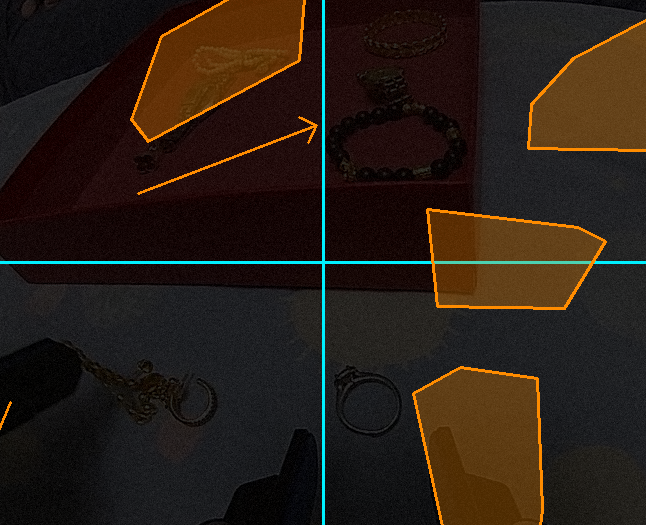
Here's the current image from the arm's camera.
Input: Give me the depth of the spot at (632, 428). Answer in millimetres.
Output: 117
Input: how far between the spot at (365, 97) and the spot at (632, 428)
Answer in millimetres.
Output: 211
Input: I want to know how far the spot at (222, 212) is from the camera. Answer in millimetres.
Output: 157
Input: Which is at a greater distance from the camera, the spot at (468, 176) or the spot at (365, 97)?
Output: spot at (365, 97)
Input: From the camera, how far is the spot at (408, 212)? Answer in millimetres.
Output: 138
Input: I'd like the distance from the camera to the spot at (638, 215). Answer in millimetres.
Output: 164
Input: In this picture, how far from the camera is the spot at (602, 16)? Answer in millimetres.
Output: 277
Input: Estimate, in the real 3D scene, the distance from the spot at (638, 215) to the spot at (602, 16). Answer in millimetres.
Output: 209
